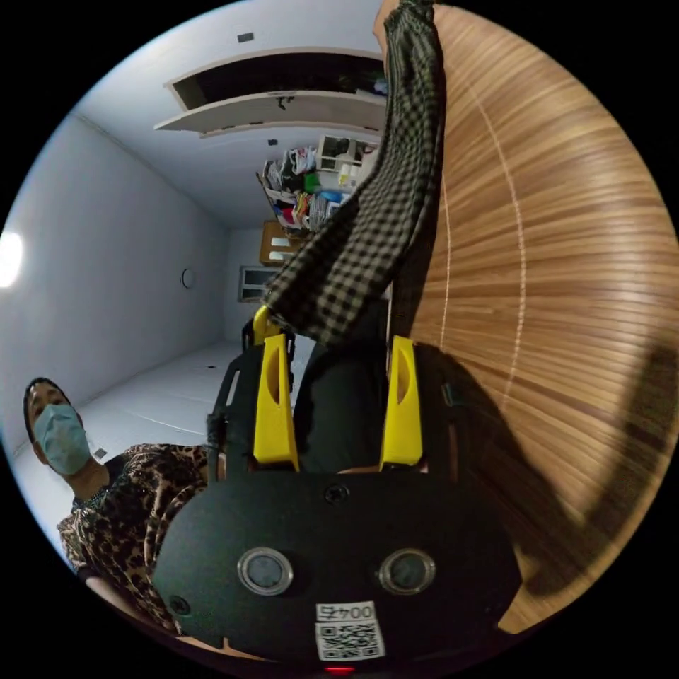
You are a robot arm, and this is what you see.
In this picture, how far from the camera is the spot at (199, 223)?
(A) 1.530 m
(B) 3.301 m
B
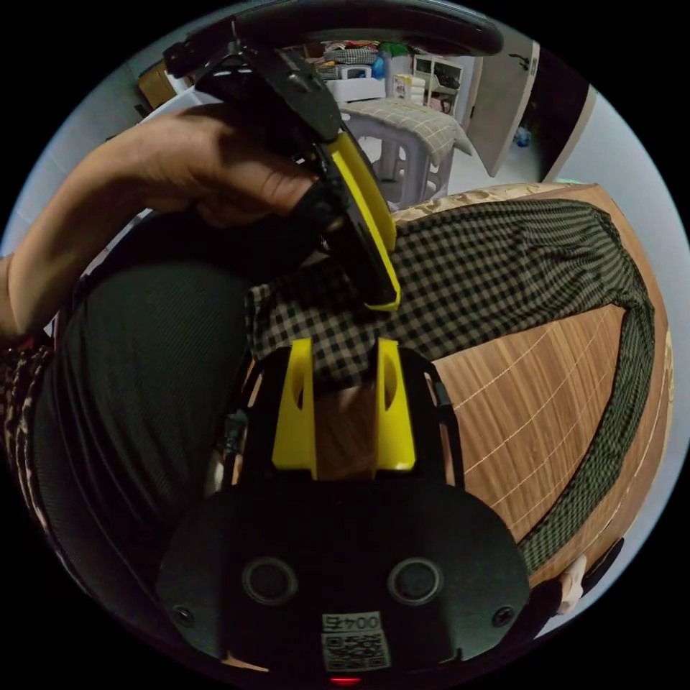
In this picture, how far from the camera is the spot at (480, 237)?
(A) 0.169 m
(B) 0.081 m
A
